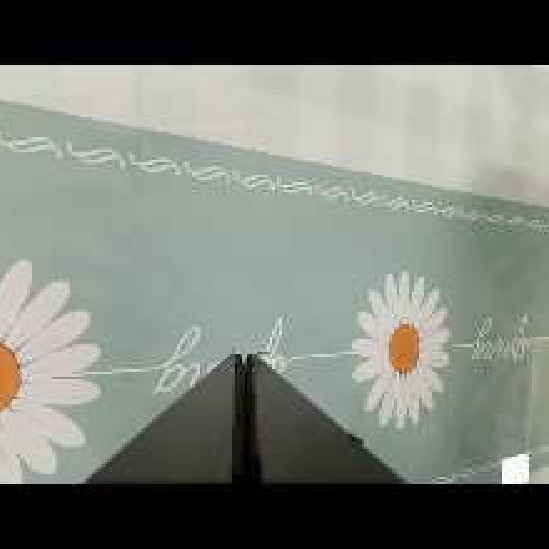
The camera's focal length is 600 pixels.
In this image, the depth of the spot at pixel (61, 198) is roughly 0.302m.
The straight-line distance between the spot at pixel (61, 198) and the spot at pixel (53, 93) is 0.053m.
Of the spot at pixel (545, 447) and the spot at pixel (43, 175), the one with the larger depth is the spot at pixel (545, 447).
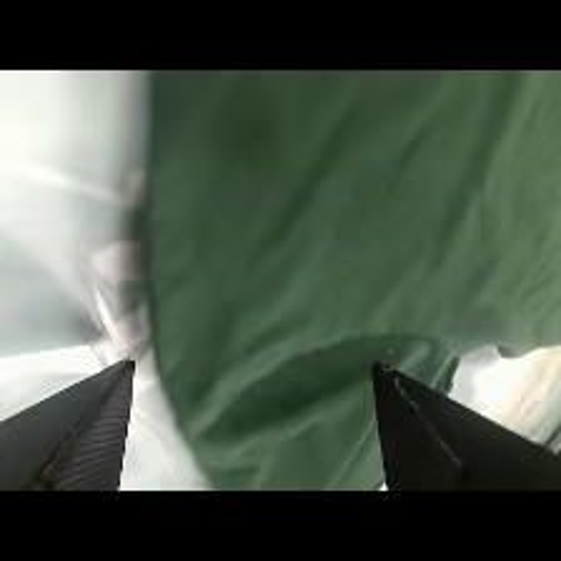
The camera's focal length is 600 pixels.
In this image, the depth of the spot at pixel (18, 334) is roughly 0.154m.
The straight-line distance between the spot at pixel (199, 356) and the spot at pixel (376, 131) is 0.097m.
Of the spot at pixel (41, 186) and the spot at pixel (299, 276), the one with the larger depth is the spot at pixel (299, 276).
